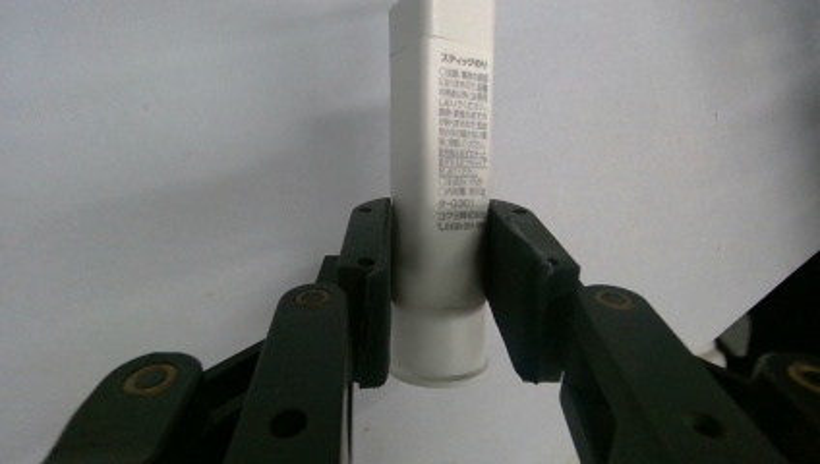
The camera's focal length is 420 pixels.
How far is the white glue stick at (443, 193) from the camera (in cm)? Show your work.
Physical size ≈ 2.2 cm
Endpoints: (391, 193), (488, 193)
Apparent size = 488 - 391 = 97 px
Depth = focal length * physical size / apparent size = 420 * 2.2 / 97 = 9.5 cm
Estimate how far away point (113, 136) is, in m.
0.109
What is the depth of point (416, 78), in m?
0.091
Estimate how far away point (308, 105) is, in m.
0.131
